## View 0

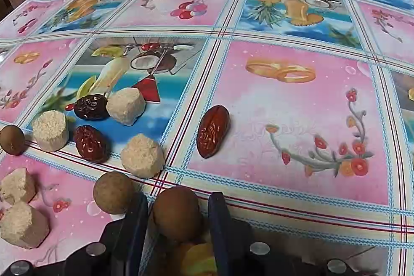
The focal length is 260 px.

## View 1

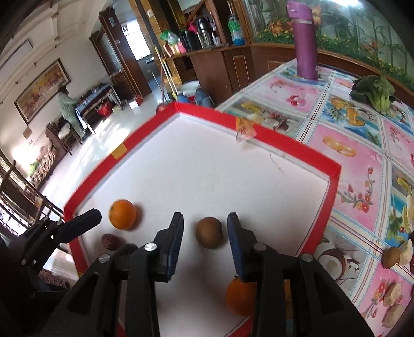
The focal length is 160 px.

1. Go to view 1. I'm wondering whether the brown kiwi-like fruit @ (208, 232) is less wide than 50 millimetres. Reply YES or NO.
YES
